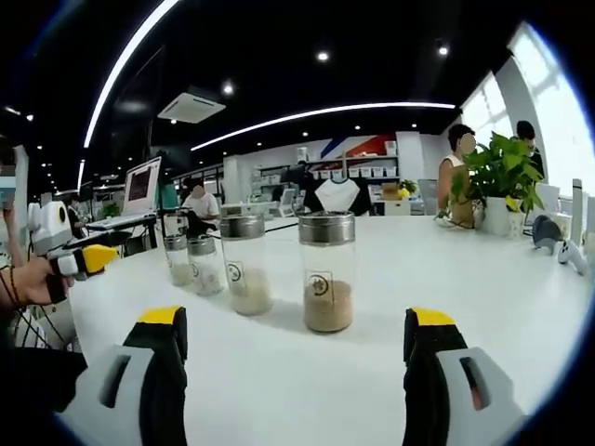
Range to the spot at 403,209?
It's about 95.6 inches away.
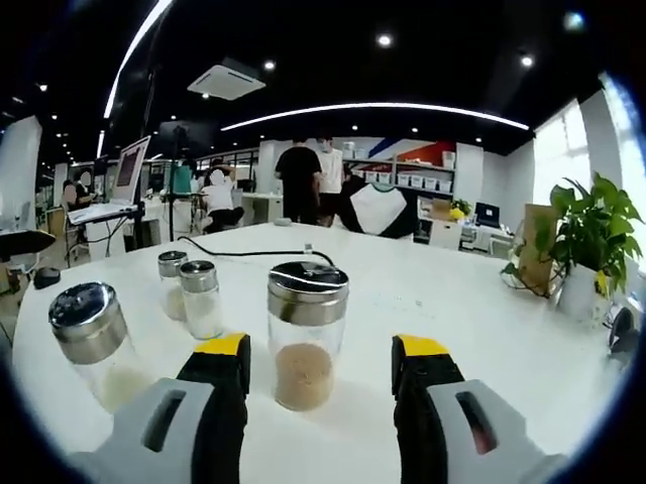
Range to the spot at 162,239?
It's about 62.4 inches away.
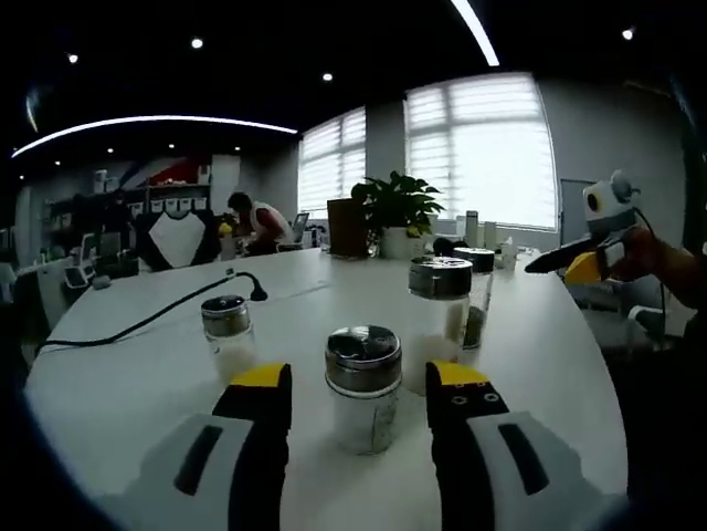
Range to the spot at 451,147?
It's about 85.9 inches away.
